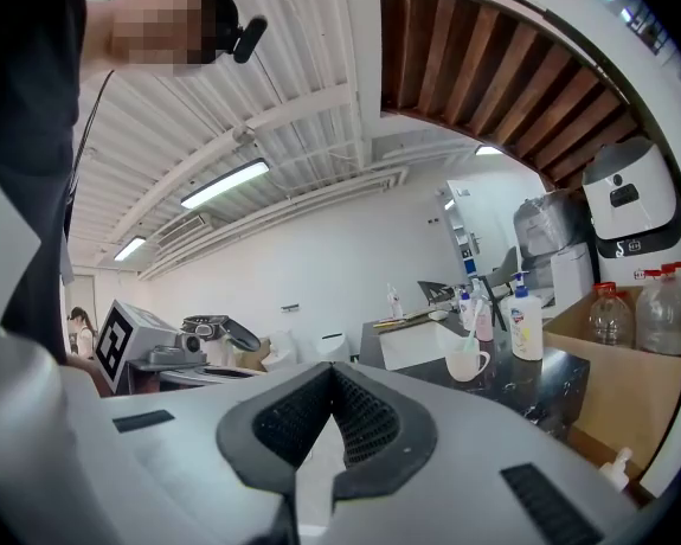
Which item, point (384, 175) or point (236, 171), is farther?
point (384, 175)

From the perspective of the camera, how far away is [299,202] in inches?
101.41

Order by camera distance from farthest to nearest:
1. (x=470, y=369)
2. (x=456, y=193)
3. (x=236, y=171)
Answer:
1. (x=456, y=193)
2. (x=236, y=171)
3. (x=470, y=369)

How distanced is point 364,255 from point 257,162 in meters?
1.896

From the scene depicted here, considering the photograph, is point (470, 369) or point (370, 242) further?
point (370, 242)

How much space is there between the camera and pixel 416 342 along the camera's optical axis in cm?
65.7

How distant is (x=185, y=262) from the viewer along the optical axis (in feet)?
10.458

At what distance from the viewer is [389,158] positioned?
2122 mm

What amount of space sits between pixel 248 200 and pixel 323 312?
217.9 cm

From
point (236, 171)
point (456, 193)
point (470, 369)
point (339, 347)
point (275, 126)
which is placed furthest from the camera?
point (456, 193)

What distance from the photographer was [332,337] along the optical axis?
99.91 inches

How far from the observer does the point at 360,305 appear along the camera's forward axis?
2692mm

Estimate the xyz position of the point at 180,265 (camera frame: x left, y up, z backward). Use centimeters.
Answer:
(364.1, 16.6, -323.4)

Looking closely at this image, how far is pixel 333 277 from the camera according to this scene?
9.115 feet

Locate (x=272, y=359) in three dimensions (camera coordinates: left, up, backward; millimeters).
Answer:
(953, -1238, -2281)

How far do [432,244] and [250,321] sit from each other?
10.921ft

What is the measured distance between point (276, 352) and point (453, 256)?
3.097m

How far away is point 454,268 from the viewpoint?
8.354ft

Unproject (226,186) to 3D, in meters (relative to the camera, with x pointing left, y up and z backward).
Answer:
(1.275, 0.980, -1.697)

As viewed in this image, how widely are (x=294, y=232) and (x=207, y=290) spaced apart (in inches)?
85.24

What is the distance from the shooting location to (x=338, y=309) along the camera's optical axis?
272.9 cm

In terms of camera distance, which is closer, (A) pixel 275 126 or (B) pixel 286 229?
(A) pixel 275 126

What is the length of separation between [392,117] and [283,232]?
2.299m
